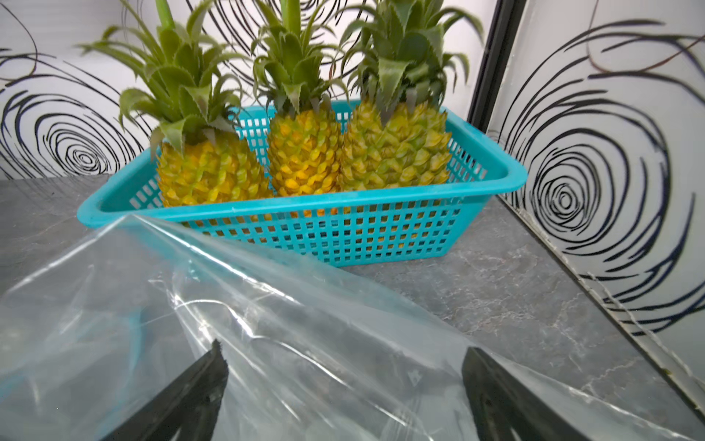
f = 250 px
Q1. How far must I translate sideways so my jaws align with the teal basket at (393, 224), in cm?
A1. 4.0 cm to the right

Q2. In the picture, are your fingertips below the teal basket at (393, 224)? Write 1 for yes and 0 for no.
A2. 1

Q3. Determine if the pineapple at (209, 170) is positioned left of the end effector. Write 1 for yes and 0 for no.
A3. 1

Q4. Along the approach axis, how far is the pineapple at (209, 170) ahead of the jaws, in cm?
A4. 13.3 cm

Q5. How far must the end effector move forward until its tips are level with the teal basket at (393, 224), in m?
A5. 0.130 m

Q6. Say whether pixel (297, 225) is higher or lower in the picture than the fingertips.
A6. higher

